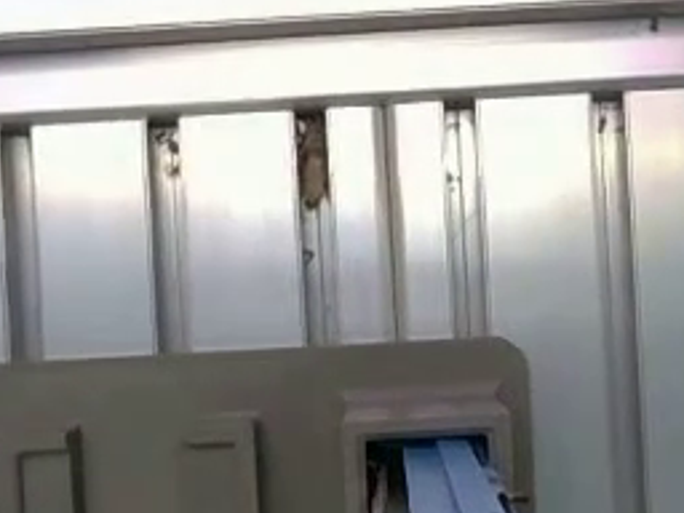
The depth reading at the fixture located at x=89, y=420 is 279 mm.
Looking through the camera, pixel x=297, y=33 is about 288 mm away.
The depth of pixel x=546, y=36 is 285 mm.
